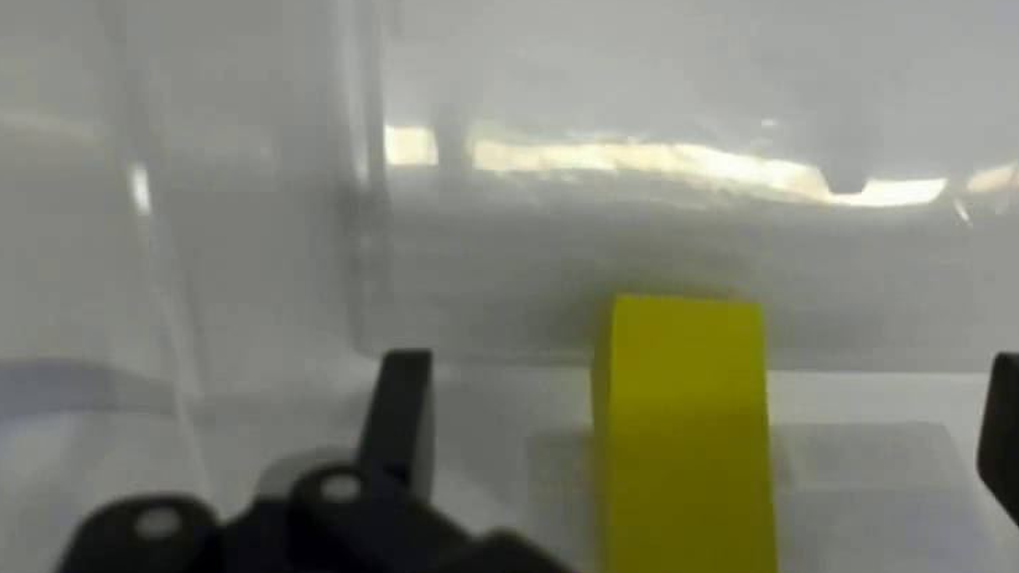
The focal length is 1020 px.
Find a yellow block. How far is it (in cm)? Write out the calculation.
Position in the image: (686, 449)
Opposite edges: (595, 460), (769, 451)
Apparent span = sqrt((769 - 595)^2 + (460 - 451)^2) = 174 px
Real span: about 2.9 cm
Distance from the camera = focal length * real span / apparent span = 1020 * 2.9 / 174 = 17.0 cm
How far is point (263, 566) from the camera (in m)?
0.112
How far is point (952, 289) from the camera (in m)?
0.197
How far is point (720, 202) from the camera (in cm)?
18.3
